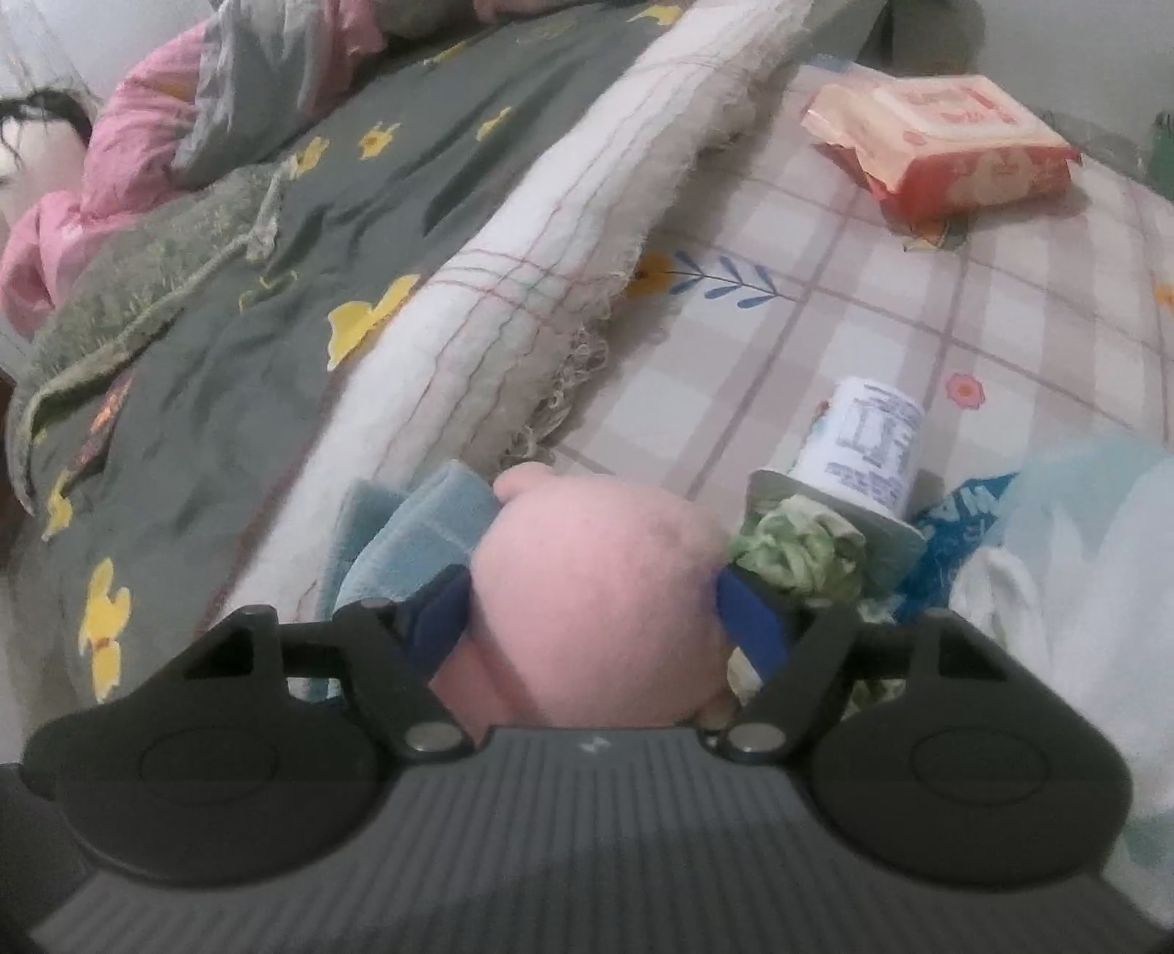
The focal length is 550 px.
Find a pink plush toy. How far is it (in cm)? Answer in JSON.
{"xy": [593, 617], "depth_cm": 11.0}
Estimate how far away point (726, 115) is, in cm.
30.6
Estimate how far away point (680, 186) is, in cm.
28.0
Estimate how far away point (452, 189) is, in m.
0.302
